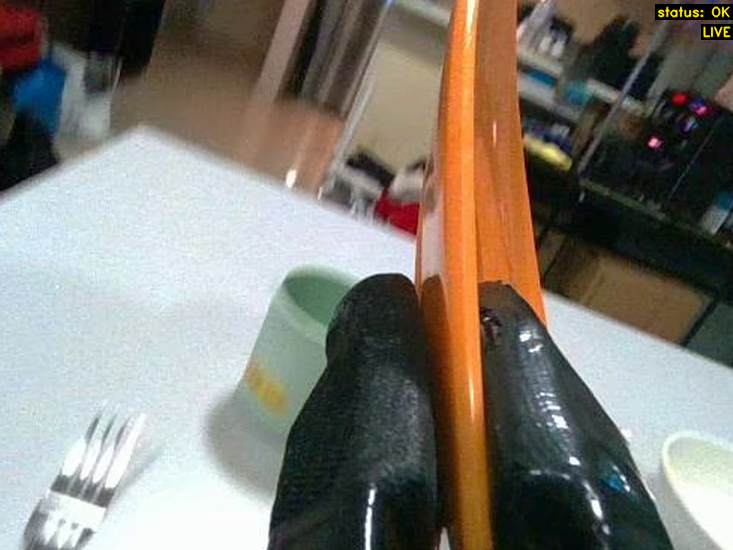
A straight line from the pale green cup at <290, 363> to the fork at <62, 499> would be 12.0 centimeters long.
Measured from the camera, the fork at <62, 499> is 27.6 centimeters away.
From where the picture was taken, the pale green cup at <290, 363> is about 32.7 centimeters away.
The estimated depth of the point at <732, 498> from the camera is 43.6 centimeters.
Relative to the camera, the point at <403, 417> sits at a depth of 6.1 centimeters.
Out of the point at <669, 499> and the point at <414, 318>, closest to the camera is the point at <414, 318>.
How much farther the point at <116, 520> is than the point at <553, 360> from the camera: 21.3 centimeters.
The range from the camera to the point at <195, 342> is 41.6 centimeters.
